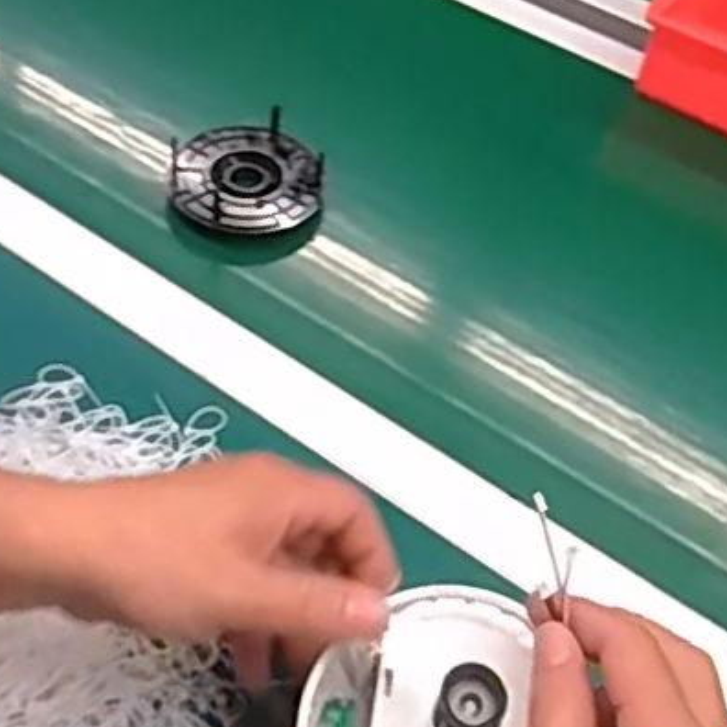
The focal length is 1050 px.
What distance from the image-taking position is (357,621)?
16.05 inches

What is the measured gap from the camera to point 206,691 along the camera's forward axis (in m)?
0.478

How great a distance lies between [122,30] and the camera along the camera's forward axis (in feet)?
4.900

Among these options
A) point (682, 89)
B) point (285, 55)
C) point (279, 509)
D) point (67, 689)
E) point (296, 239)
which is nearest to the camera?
point (279, 509)

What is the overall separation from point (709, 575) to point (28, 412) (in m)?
0.368

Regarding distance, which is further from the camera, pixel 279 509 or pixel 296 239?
pixel 296 239

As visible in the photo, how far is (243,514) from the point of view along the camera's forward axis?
398mm

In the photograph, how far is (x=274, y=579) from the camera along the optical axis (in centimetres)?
39.5

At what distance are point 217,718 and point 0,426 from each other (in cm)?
18.5

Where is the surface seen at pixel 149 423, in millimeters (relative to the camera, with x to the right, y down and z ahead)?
(-113, 30, 563)

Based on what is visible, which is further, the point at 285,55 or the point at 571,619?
the point at 285,55

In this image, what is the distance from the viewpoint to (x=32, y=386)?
1.877 ft

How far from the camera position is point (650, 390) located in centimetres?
108.3

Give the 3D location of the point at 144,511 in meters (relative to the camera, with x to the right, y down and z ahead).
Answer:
(-0.080, 0.053, 0.394)

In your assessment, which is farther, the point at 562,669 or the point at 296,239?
the point at 296,239

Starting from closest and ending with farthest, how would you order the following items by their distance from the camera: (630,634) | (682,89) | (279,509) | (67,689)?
(630,634), (279,509), (67,689), (682,89)

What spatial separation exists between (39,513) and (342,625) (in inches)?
4.67

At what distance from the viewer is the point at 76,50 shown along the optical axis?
1.540m

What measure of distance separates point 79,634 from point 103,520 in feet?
0.325

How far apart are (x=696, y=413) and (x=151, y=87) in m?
0.884

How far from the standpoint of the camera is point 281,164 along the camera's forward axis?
0.696 meters

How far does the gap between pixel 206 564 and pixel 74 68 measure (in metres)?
1.348

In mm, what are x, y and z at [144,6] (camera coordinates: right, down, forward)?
(-302, -489, 1388)
